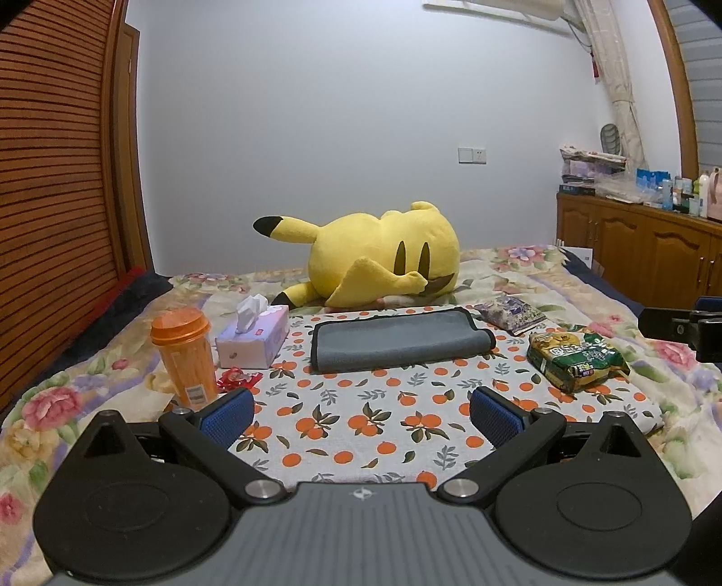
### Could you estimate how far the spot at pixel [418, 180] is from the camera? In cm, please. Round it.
About 176 cm from the camera.

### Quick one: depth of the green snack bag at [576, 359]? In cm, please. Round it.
The green snack bag at [576, 359] sits about 41 cm away.

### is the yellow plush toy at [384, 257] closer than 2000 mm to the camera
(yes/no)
yes

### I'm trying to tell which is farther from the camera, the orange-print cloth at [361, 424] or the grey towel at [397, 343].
The grey towel sits farther back.

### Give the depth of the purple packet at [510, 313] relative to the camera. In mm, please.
614 mm.

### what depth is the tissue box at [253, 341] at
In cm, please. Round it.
About 51 cm.

